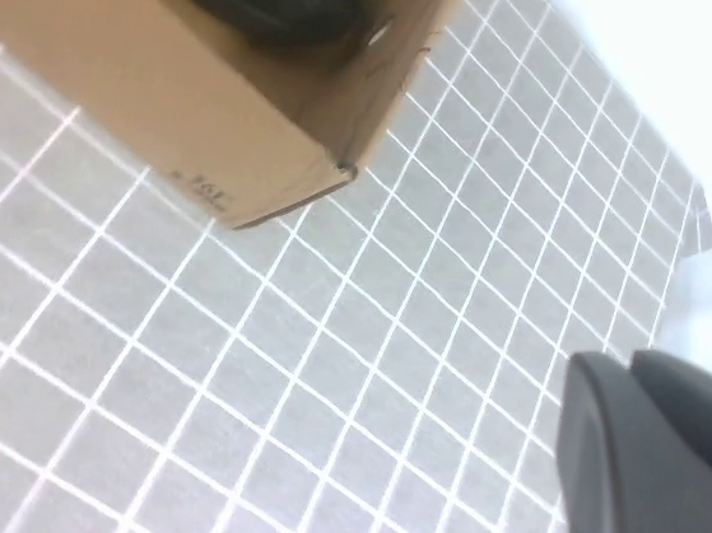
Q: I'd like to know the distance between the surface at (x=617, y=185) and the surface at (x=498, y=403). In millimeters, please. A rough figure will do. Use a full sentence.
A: As the crow flies, the surface at (x=617, y=185) to the surface at (x=498, y=403) is 270 mm.
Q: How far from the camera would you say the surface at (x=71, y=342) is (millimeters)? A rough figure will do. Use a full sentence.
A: Seen from the camera, the surface at (x=71, y=342) lies at a depth of 396 mm.
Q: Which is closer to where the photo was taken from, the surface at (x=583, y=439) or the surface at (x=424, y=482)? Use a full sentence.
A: Between the surface at (x=424, y=482) and the surface at (x=583, y=439), the nearer to the camera turns out to be the surface at (x=583, y=439).
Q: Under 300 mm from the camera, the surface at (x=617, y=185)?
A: no
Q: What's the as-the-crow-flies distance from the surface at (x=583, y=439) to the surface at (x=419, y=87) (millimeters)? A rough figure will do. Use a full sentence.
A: The vector from the surface at (x=583, y=439) to the surface at (x=419, y=87) has a length of 514 mm.
